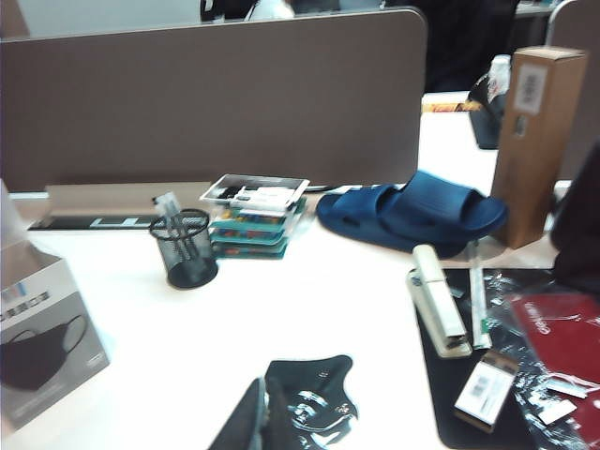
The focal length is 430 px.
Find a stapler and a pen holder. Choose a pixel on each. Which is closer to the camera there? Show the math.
Stapler: at (426, 280), depth ≈ 55.5 cm
Pen holder: at (182, 236), depth ≈ 62.2 cm
Depths: 55.5 < 62.2
Answer: stapler
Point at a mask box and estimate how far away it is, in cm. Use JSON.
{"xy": [51, 347], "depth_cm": 47.9}
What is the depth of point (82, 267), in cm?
74.2
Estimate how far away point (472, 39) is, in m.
2.388
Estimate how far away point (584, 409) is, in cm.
43.4
